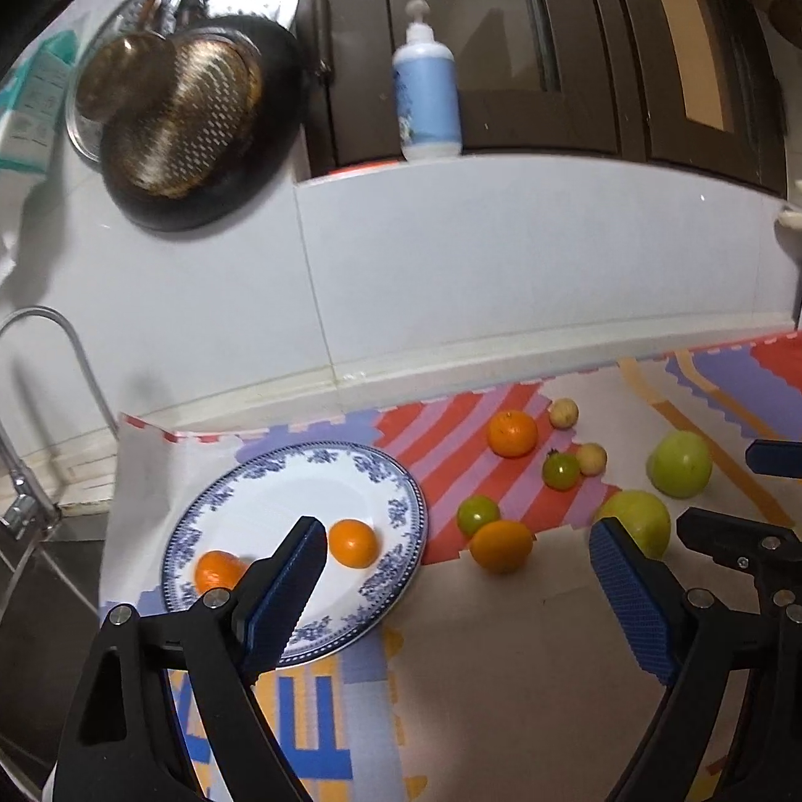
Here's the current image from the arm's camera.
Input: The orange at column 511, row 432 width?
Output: 4.1 centimetres
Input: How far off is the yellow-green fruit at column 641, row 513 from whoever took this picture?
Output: 19.5 centimetres
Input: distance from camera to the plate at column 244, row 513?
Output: 27.9 centimetres
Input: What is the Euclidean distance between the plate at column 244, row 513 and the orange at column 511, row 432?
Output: 23.6 centimetres
